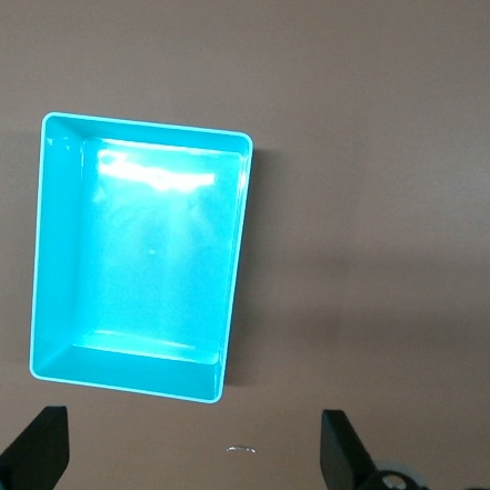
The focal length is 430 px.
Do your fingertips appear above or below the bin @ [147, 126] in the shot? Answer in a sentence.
In the shot, the fingertips are below the bin @ [147, 126].

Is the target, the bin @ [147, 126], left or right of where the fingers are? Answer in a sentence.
Measured against the claw, the bin @ [147, 126] lies left.

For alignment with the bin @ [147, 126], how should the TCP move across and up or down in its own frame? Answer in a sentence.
The in-plane displacement from the gripper axis to the bin @ [147, 126] amounts to 0.074 m left and 0.195 m up.

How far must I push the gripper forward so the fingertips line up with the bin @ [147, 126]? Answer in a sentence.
Depth-wise, along the approach, the bin @ [147, 126] lies in front of the fingers by 0.331 m.

